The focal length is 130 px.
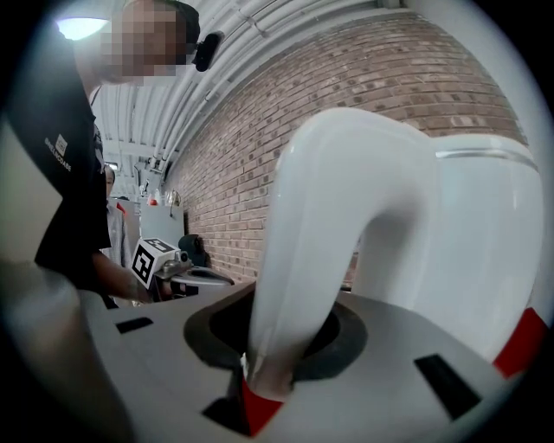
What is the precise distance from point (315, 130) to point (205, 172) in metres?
1.355

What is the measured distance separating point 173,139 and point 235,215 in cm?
169.3

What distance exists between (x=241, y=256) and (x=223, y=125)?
111.8 centimetres

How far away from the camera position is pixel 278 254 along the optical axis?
5.6 centimetres

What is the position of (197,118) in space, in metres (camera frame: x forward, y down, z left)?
(1.251, -1.266, 0.991)

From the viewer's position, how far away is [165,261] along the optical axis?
193mm

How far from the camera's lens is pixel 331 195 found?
52 mm

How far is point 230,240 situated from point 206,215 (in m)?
0.431

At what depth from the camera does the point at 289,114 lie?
0.578 metres

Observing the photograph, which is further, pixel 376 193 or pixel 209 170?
pixel 209 170

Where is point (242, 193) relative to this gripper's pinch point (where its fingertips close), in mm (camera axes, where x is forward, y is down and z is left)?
(685, -216, 204)

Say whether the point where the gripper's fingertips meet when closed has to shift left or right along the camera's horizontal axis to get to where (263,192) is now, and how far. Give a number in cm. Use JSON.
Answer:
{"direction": "left", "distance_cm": 6.3}

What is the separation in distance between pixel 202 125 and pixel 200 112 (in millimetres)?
180

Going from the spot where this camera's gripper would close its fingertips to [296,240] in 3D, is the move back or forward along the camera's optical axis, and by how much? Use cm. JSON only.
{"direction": "back", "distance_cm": 5.3}

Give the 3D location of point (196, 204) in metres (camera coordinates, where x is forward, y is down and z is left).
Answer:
(1.273, -0.160, 0.868)

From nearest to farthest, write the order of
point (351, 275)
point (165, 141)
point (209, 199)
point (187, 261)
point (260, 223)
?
point (187, 261) → point (351, 275) → point (260, 223) → point (209, 199) → point (165, 141)

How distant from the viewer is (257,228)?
720mm

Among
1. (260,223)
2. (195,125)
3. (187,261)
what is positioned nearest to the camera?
(187,261)

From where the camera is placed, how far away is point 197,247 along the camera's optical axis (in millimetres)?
1136

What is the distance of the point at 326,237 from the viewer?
2.13 inches

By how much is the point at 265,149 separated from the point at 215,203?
0.595 m

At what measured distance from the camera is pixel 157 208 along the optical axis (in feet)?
3.677

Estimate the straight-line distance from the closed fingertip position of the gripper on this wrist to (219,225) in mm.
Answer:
969

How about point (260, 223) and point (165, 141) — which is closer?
point (260, 223)

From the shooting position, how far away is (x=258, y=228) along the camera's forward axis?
0.718 metres

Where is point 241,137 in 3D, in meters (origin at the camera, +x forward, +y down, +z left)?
(0.803, -0.572, 0.241)

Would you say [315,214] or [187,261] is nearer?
[315,214]
